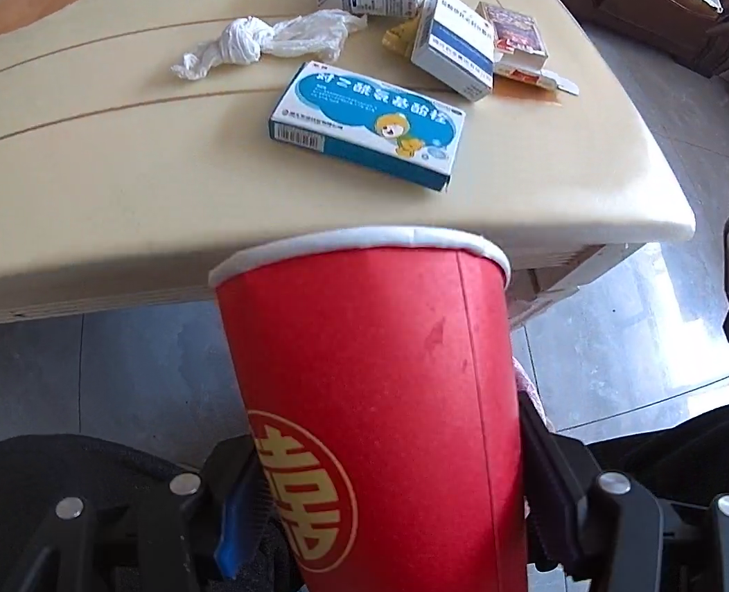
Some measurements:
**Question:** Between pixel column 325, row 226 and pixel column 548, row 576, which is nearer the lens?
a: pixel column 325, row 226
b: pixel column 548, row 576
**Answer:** a: pixel column 325, row 226

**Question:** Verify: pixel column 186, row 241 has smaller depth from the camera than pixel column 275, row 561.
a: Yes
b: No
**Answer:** a: Yes

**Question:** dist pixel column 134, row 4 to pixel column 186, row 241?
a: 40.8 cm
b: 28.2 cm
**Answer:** b: 28.2 cm

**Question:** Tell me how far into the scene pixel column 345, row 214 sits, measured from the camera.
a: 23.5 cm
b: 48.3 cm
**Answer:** a: 23.5 cm

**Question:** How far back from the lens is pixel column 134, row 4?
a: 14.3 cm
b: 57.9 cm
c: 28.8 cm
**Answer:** c: 28.8 cm

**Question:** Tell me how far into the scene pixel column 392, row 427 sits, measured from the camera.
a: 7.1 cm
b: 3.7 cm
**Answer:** a: 7.1 cm

